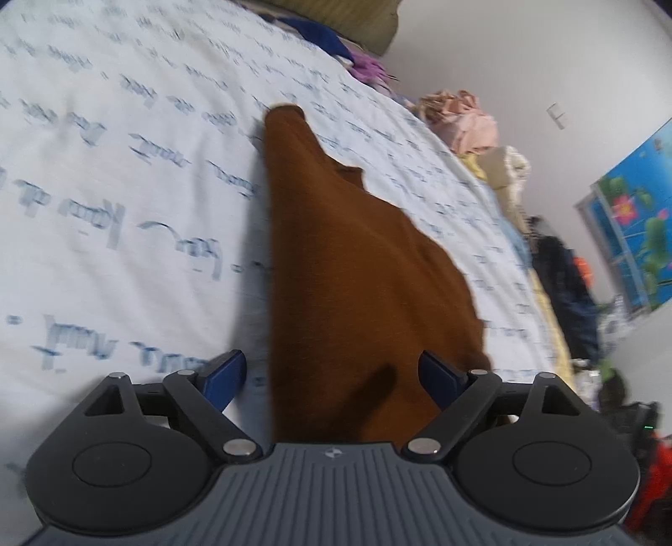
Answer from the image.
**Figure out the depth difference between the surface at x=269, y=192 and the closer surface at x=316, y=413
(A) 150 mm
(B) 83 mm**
B

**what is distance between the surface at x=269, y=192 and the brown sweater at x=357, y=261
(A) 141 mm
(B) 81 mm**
B

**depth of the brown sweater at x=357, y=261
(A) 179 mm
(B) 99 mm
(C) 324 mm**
A

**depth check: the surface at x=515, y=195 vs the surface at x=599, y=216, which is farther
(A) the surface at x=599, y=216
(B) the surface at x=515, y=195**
A

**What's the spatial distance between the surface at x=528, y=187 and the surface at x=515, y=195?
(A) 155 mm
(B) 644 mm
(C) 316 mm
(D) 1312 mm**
D

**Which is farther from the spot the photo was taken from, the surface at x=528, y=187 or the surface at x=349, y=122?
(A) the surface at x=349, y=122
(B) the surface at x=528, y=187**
B

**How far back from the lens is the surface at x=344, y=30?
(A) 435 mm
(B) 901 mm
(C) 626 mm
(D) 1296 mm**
D

